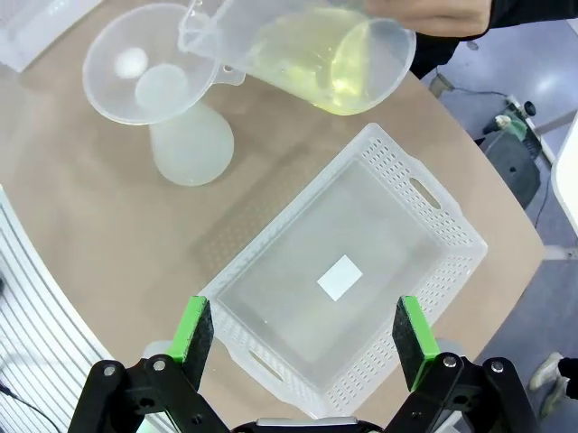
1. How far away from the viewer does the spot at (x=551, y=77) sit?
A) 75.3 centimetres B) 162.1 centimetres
B) 162.1 centimetres
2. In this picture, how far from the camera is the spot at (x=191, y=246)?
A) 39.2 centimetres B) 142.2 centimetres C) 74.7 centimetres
A) 39.2 centimetres
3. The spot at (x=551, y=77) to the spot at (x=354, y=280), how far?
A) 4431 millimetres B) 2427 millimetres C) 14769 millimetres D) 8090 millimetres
B) 2427 millimetres
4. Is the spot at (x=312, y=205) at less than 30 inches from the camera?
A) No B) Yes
B) Yes
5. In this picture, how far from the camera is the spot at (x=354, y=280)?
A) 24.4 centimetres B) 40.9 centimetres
B) 40.9 centimetres
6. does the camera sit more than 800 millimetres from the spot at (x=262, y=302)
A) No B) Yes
A) No
